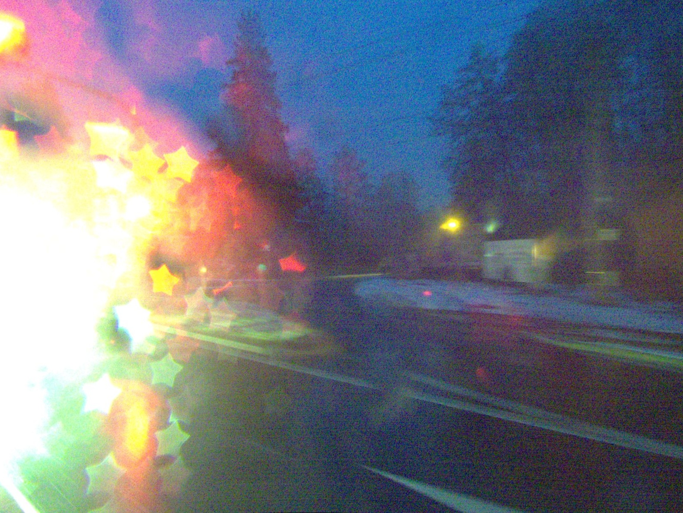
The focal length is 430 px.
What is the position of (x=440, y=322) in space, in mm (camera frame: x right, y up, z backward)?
(2399, -1574, -10606)

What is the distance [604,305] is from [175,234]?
3548 centimetres

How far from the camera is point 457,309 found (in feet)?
42.0

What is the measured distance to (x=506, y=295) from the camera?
15.1 meters

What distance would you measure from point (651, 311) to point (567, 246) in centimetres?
837

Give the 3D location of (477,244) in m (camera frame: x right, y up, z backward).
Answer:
(6.24, 0.55, -20.16)

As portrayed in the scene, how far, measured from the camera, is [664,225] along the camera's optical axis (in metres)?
16.6

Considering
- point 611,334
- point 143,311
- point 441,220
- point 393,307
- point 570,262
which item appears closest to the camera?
point 611,334

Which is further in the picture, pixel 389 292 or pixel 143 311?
pixel 389 292

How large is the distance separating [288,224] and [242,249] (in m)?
5.03

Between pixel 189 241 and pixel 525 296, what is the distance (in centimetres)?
3282

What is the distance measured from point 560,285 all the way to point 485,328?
861 centimetres

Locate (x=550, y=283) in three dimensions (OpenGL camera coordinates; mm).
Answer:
(7382, -913, -15690)

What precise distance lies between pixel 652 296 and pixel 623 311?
78.6 inches

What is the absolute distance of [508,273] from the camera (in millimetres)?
17941

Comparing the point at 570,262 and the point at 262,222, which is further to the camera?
the point at 262,222

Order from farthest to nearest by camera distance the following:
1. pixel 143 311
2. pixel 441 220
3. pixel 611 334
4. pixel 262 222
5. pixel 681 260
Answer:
pixel 441 220
pixel 262 222
pixel 681 260
pixel 143 311
pixel 611 334

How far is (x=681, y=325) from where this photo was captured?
34.7 ft

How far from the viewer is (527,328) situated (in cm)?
987

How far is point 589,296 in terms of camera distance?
1400 centimetres

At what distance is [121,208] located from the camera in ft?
134

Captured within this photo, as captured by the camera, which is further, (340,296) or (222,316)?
(340,296)

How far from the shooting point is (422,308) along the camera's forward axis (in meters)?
13.4
